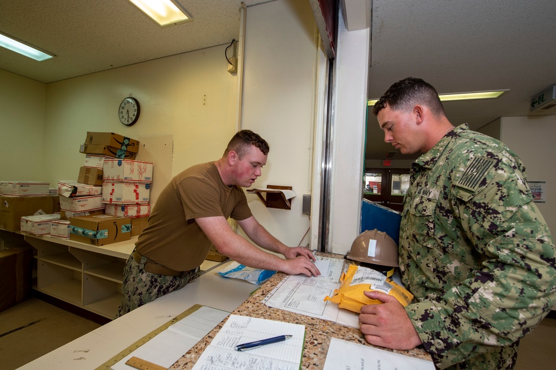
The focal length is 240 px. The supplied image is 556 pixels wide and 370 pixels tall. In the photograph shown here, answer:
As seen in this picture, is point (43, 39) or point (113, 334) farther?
point (43, 39)

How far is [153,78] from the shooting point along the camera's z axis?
2.78m

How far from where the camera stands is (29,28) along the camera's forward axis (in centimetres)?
235

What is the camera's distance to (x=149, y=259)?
54.5 inches

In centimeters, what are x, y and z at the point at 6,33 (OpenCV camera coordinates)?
(-282, -157, 245)

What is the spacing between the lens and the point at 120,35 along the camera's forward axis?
2.37 meters

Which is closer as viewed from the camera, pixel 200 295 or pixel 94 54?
pixel 200 295

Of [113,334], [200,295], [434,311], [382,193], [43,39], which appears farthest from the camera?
[382,193]

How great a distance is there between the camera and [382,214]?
1.33 m

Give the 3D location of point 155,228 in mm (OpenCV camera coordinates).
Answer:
(-707, 248, 1359)

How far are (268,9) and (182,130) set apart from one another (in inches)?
56.4

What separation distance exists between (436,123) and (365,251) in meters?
0.63

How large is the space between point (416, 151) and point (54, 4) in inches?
119

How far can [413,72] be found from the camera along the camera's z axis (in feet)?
8.11

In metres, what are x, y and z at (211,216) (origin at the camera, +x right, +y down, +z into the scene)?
(-0.32, 0.15, 1.14)

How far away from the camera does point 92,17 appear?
83.5 inches

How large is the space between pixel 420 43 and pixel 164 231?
7.81 ft

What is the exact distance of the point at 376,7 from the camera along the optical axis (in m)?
1.56

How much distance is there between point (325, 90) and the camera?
4.84ft

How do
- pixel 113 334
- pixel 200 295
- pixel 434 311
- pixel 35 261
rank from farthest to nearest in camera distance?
pixel 35 261
pixel 200 295
pixel 113 334
pixel 434 311

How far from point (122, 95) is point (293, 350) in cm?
351

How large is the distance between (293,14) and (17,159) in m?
4.31

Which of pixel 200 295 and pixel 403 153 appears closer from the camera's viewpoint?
pixel 403 153
